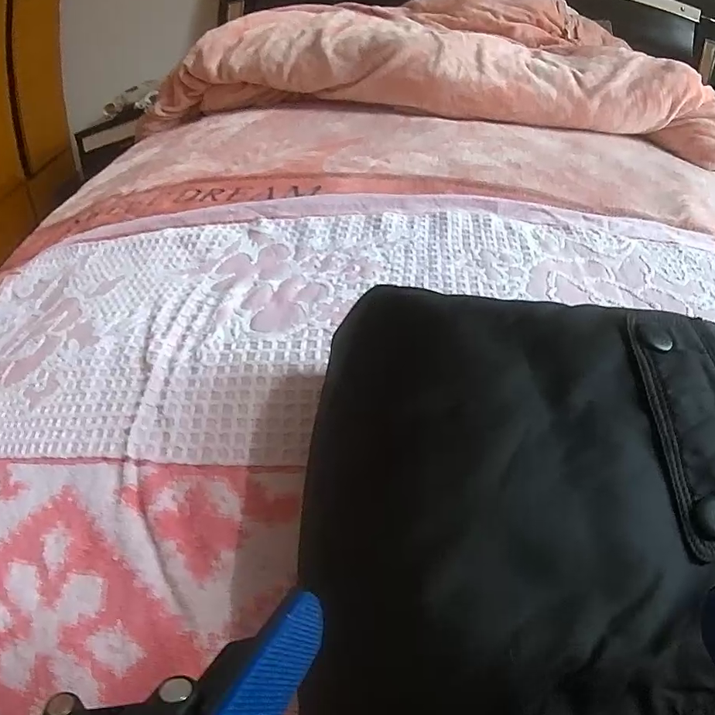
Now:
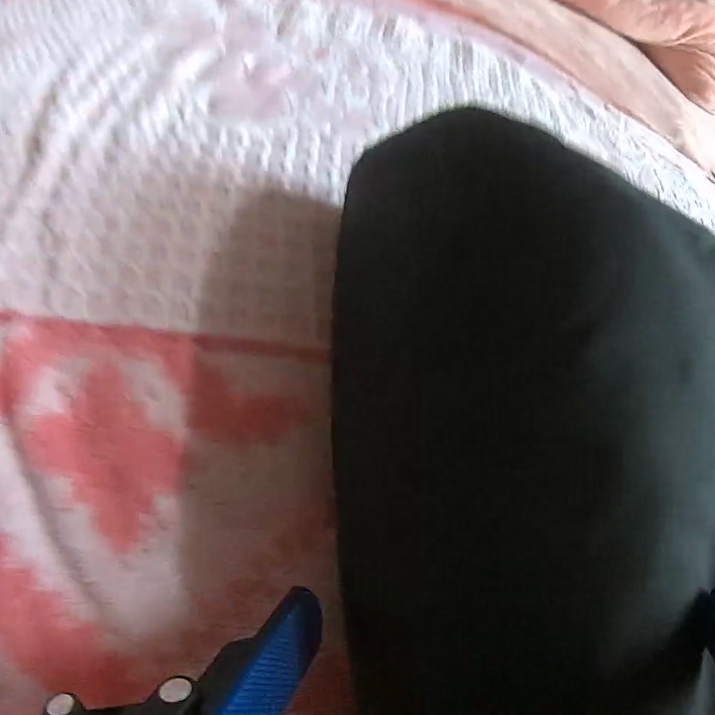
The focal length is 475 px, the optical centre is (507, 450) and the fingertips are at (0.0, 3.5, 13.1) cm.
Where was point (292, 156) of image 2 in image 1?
[304, 348]
